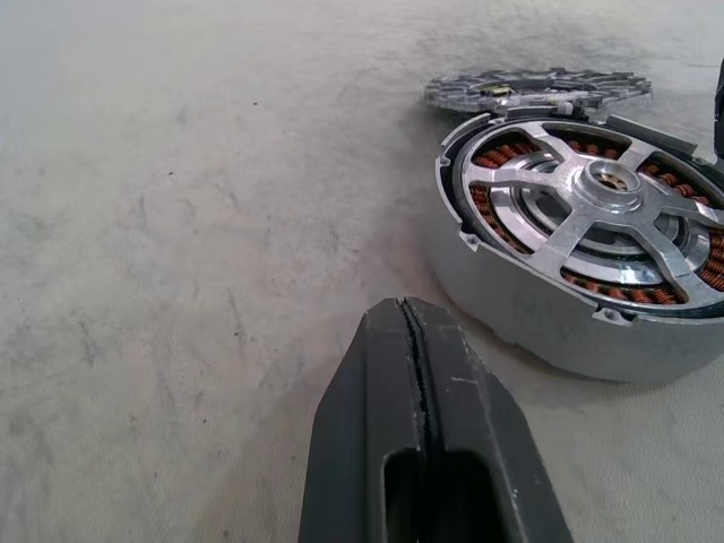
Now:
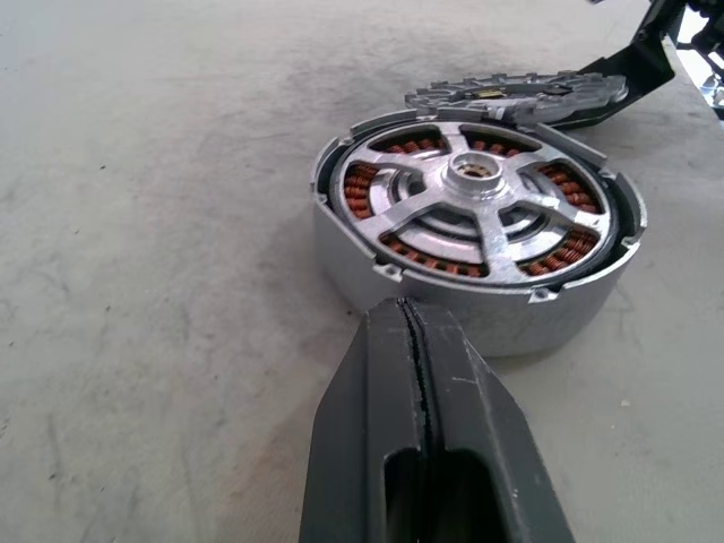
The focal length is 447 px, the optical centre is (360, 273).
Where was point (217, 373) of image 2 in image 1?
[361, 281]
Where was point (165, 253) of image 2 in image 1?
[313, 181]
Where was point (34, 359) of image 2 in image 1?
[212, 247]
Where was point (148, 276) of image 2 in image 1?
[300, 197]
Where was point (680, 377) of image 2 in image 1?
out of view
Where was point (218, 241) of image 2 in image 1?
[358, 177]
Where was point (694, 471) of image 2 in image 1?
out of view
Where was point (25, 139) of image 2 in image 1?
[189, 73]
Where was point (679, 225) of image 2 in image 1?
out of view
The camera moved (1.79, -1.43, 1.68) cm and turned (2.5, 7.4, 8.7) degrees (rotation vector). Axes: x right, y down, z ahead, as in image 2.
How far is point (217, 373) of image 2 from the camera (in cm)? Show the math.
Same point in image 1: (361, 281)
Lens distortion: small
Corrected for the turn = (361, 281) rotated by (-2.5, -7.4, -8.7) degrees = (306, 305)
Parallax in x = 306 − 217 = 89 px
Pixels from centre = 306 − 360 = -54 px
Depth = (focal length × move right − pixels from centre × move ahead) ÷ parallax = (447 × 1.79 − (-54) × 1.68) ÷ 89 = (800.13 − (-90.72)) ÷ 89 = 890.85 ÷ 89 = 10.0 cm
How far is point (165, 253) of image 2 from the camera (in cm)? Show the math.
Same point in image 1: (313, 181)
Lens distortion: small
Corrected for the turn = (313, 181) rotated by (-2.5, -7.4, -8.7) degrees = (242, 212)
Parallax in x = 242 − 165 = 77 px
Pixels from centre = 242 − 360 = -118 px
Depth = (focal length × move right − pixels from centre × move ahead) ÷ parallax = (447 × 1.79 − (-118) × 1.68) ÷ 77 = (800.13 − (-198.24)) ÷ 77 = 998.37 ÷ 77 = 13.0 cm
